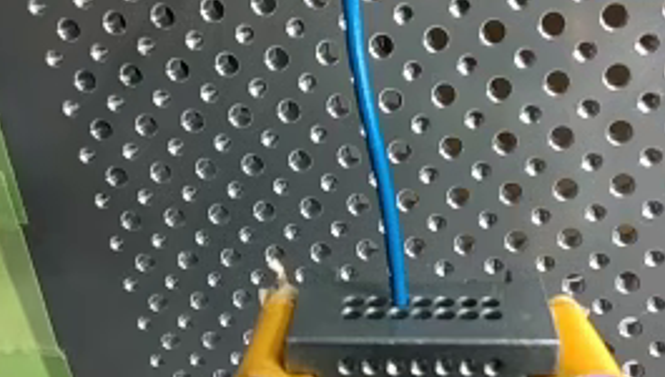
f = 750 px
The spot at (267, 69) lies at roughly 0.286 m from the camera.
In this image, the depth of the grey connector @ (420, 330) is roughly 0.115 m.
The spot at (395, 49) sits 0.269 m from the camera.
The range from the camera to the spot at (319, 353) is 0.118 m.
